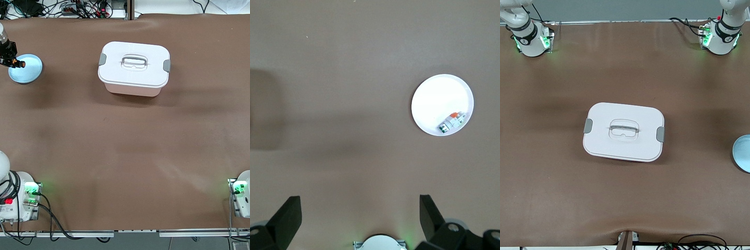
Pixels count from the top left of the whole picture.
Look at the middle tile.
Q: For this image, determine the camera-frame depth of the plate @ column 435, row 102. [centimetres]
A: about 61cm
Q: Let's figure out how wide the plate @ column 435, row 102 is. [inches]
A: about 7in
